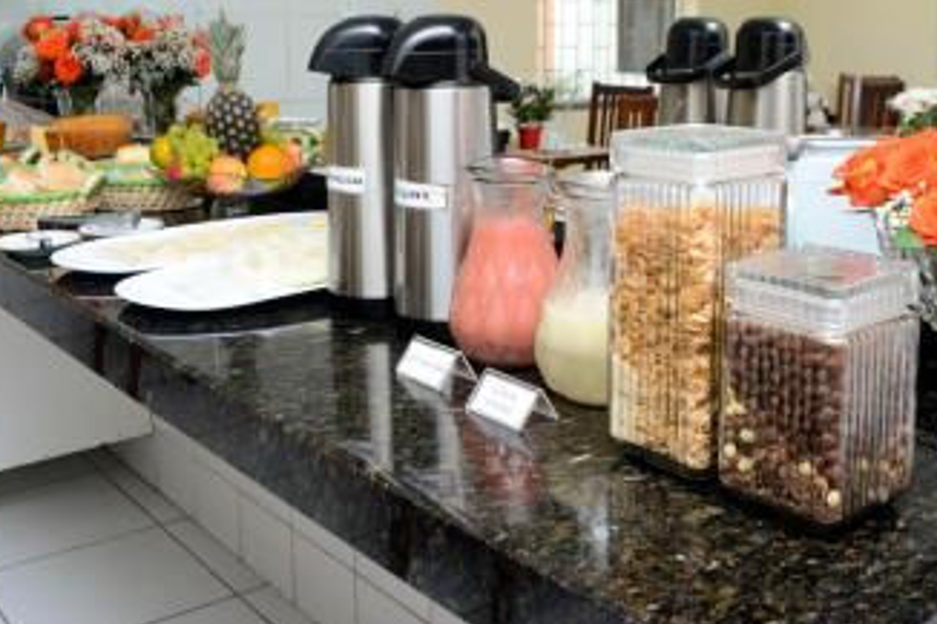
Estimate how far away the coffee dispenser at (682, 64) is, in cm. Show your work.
Edge pixels: (688, 16), (688, 124)
Physical size across the view ≈ 13.7 cm
Size in the image = 124 − 16 = 108 px
Focal length ≈ 1070 px
Depth = focal length × physical size ÷ size in the image = 1070 × 13.7 ÷ 108 = 135.7 cm
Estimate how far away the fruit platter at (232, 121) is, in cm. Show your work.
Edge pixels: (242, 25), (172, 183)
Physical size across the view ≈ 27.8 cm
Size in the image = √((242 − 172)² + (183 − 25)²) = 173 px
Depth = focal length × physical size ÷ size in the image = 1070 × 27.8 ÷ 173 = 171.9 cm
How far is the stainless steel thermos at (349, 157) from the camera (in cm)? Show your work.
Edge pixels: (356, 15), (347, 299)
Physical size across the view ≈ 29.8 cm
Size in the image = √((356 − 347)² + (299 − 15)²) = 284 px
Depth = focal length × physical size ÷ size in the image = 1070 × 29.8 ÷ 284 = 112.3 cm
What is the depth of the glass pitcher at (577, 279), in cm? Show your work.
Edge pixels: (576, 170), (571, 402)
Physical size across the view ≈ 18.2 cm
Size in the image = √((576 − 571)² + (402 − 170)²) = 232 px
Depth = focal length × physical size ÷ size in the image = 1070 × 18.2 ÷ 232 = 83.9 cm
